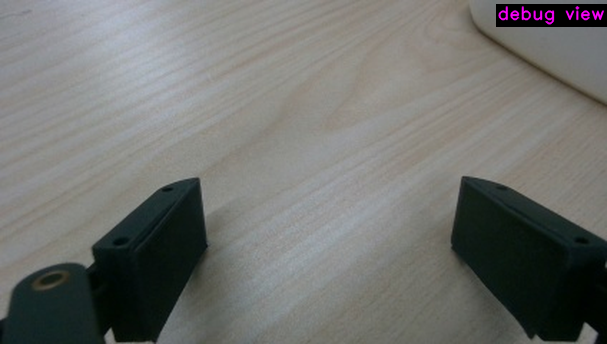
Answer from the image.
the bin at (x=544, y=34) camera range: 13.2 cm
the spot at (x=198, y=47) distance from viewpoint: 14.8 cm
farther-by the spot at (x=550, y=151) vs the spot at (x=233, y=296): 2.6 cm
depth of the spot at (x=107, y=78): 13.9 cm
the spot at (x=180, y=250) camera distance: 7.6 cm
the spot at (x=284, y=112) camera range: 13.0 cm
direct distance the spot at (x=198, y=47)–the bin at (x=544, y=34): 15.4 cm
